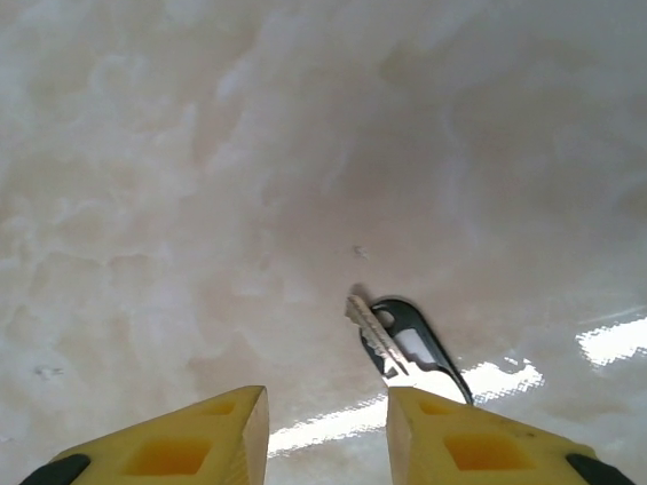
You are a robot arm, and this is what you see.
How much farther than the black key located at (400,344) is the surface at (42,160) from the camera (mm)?
Answer: 30 millimeters
Would the surface at (333,394) be more than 80 millimeters from the camera in this shot?
Answer: yes
Could you check which is nearer to the camera, the surface at (223,413) or the surface at (65,325)?
Answer: the surface at (223,413)
Is the surface at (16,391) nearer to the camera than the surface at (230,105), or the other way round?
Answer: the surface at (230,105)
Tell me how far into the scene the surface at (261,166) sits, measured from the camera. I need it in mm.
Answer: 149 millimeters
